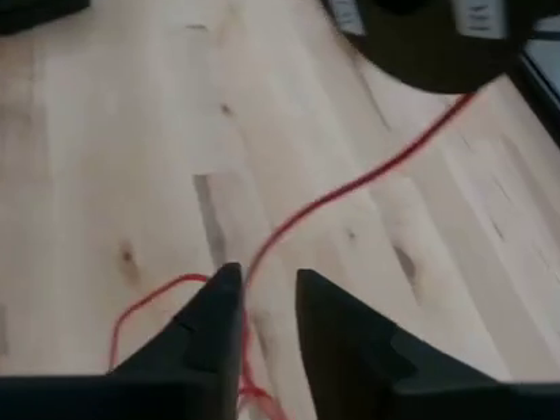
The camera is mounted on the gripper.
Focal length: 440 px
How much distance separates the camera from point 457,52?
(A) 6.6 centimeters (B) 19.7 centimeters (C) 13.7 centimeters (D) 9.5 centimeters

D

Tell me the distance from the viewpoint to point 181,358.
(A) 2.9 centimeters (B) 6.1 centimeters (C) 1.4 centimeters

B

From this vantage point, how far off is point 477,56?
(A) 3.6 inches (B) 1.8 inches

A

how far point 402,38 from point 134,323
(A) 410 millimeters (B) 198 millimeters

B

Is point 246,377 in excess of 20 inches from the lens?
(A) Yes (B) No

B

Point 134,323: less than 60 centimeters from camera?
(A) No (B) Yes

B

